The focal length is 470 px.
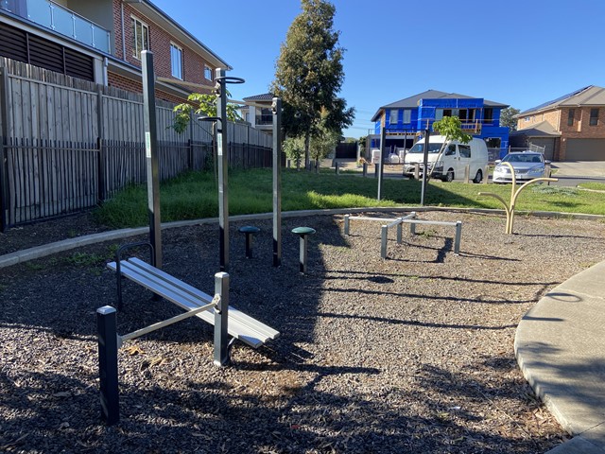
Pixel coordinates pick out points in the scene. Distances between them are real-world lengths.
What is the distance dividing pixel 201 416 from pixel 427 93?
56.3 metres

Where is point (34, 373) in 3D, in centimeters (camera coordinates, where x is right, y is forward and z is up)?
(-179, 311, -97)

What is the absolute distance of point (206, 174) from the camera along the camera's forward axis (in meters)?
13.2

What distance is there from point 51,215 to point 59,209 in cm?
22

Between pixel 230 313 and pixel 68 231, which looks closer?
pixel 230 313

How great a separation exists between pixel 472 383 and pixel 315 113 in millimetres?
21779

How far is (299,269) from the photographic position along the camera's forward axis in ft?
19.8

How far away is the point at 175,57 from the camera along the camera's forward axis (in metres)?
22.5

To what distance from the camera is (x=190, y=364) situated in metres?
3.40

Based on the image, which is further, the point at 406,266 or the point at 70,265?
the point at 406,266

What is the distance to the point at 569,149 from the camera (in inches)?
1934

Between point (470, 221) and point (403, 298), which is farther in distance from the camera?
point (470, 221)

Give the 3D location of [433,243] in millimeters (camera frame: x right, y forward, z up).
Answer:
(2223, 7918, -281)

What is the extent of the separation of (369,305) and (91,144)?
649 cm

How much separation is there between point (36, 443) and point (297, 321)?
93.4 inches

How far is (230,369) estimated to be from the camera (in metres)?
3.38

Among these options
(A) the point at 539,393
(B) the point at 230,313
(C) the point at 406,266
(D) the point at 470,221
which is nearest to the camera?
(A) the point at 539,393

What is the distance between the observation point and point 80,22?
14828mm

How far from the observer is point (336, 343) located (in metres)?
3.91

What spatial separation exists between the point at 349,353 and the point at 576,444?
5.45 feet

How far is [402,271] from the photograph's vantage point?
20.4ft

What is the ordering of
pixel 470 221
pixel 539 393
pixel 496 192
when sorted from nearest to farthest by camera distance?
pixel 539 393
pixel 470 221
pixel 496 192

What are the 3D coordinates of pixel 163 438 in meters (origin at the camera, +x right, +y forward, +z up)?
(-0.76, 2.53, -1.14)
